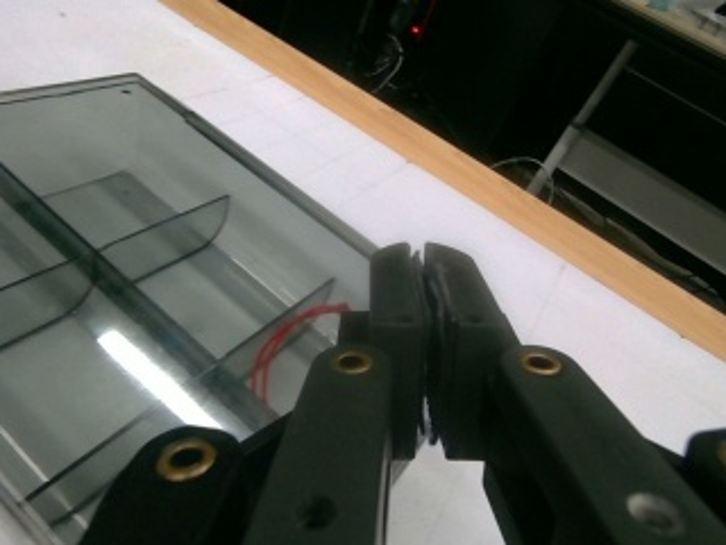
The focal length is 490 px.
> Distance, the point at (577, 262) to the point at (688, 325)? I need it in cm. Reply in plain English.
Measured point to point, the point at (577, 262) and the point at (688, 325) are 8.6 cm apart.
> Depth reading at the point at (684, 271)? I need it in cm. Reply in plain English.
The camera sees the point at (684, 271) at a depth of 173.2 cm.
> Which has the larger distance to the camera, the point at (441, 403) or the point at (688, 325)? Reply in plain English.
Between the point at (441, 403) and the point at (688, 325), the one lying at greater depth is the point at (688, 325).
